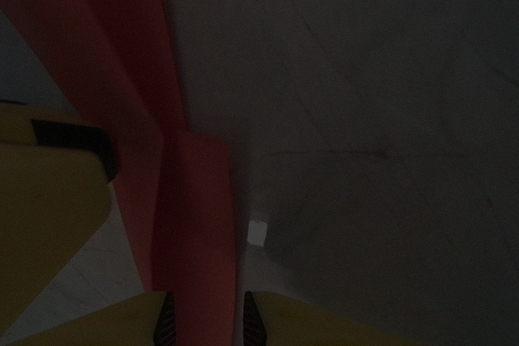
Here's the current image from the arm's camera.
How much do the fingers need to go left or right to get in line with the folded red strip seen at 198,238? Left 0.3 centimeters
